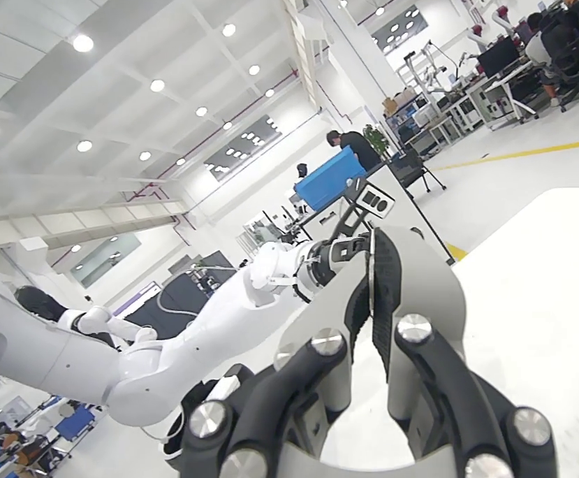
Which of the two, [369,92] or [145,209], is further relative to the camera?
[145,209]

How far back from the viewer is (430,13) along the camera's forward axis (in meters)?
5.85

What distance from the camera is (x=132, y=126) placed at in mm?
5212

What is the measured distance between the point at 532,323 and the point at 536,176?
9.081ft

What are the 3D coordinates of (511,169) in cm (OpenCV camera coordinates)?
(219.5, -70.1, 297.5)

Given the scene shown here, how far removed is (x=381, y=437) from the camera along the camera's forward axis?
0.41 m

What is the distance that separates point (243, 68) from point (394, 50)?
9.197ft

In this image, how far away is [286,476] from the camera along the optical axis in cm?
6.1

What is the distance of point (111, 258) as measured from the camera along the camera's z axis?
21.691ft

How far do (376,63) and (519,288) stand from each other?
495.8 centimetres

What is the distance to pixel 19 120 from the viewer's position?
3.65 metres

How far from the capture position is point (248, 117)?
6.63 metres

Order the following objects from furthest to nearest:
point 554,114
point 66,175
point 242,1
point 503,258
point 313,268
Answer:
point 66,175 → point 242,1 → point 554,114 → point 503,258 → point 313,268

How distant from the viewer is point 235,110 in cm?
650.1

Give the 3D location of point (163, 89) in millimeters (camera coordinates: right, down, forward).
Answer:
(-1686, -2039, 4945)

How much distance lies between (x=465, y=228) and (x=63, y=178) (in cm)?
525.9

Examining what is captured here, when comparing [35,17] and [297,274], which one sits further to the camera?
[35,17]

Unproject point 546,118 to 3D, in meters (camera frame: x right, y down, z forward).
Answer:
(3.099, -1.487, 3.549)

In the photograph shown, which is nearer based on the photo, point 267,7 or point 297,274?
point 297,274

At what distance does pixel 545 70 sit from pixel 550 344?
15.390 ft

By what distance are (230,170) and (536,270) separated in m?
6.59

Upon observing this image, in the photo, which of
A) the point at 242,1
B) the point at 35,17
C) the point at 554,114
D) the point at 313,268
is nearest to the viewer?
the point at 313,268

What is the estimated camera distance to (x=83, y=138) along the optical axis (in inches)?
186.96
